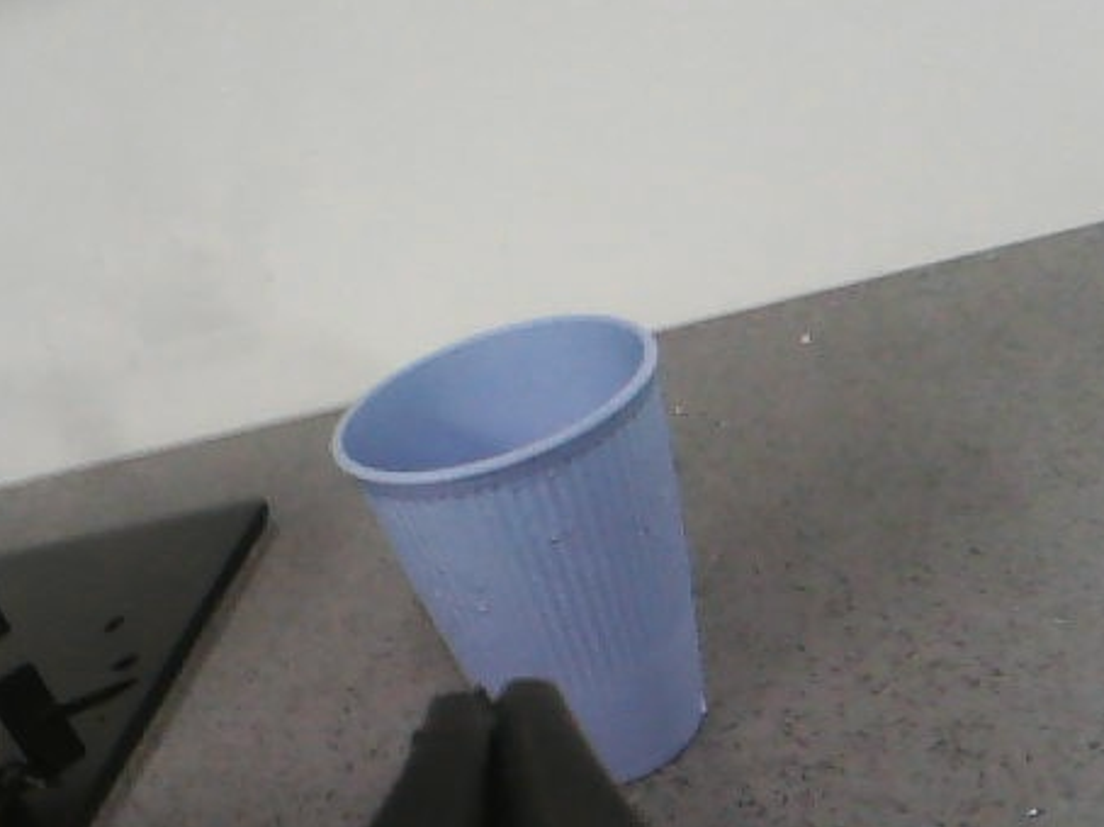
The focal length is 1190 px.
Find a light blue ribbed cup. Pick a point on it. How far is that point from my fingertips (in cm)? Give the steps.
Where the fingertips would meet: at (509, 774), depth ≈ 11.7 cm
Light blue ribbed cup: at (507, 458), depth ≈ 25.1 cm
Ahead = object depth − fingertip depth = 25.1 − 11.7 = 13.4 cm
Right of the fingertips ≈ 0.0 cm
Down from the fingertips ≈ -3.0 cm
Straight-line distance = √(ahead² + right² + down²) = √(13.4² + 0.0² + (-3.0)²) = 13.7 cm
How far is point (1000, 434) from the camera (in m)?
0.402
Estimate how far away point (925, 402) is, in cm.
43.5
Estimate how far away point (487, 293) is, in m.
0.579
